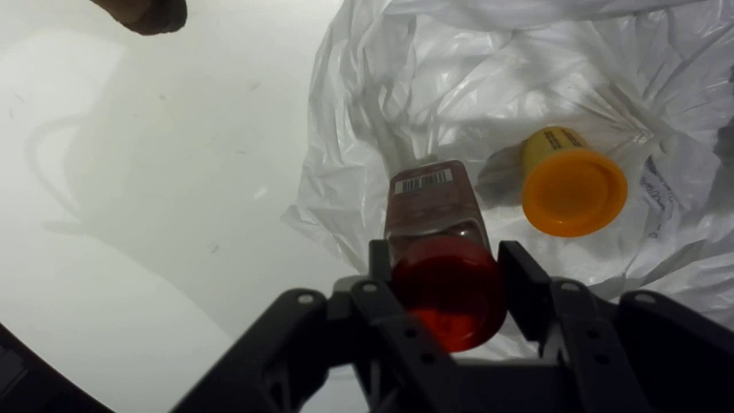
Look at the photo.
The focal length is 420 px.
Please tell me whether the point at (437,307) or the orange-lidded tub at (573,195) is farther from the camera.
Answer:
orange-lidded tub at (573,195)
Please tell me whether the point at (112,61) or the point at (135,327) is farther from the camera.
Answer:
point at (135,327)
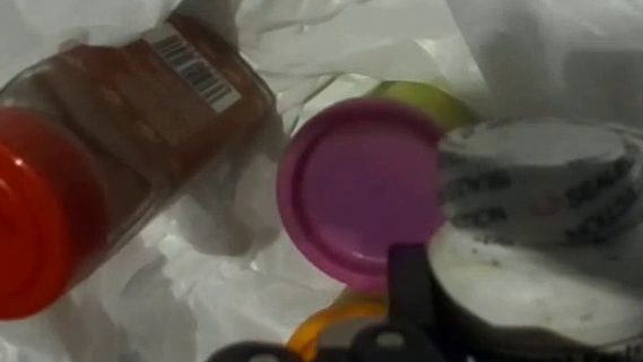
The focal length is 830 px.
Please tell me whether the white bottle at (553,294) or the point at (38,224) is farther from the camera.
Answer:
point at (38,224)
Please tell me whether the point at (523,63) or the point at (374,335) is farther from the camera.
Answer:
point at (523,63)
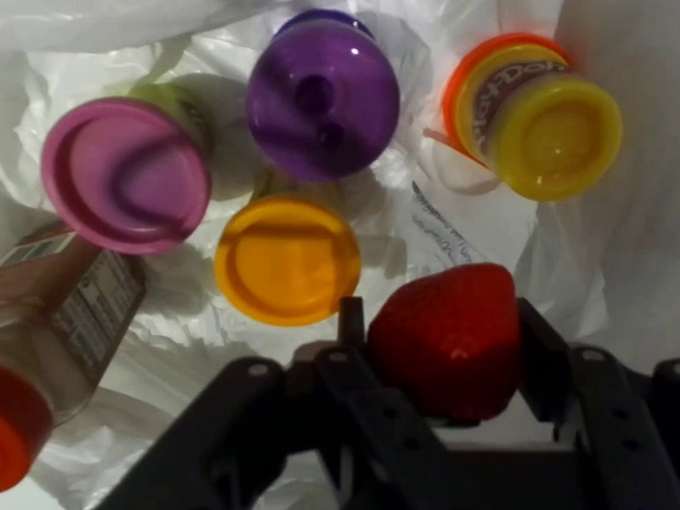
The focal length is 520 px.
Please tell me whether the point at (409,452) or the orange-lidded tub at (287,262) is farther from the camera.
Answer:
orange-lidded tub at (287,262)
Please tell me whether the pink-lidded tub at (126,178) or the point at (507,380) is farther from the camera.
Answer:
pink-lidded tub at (126,178)
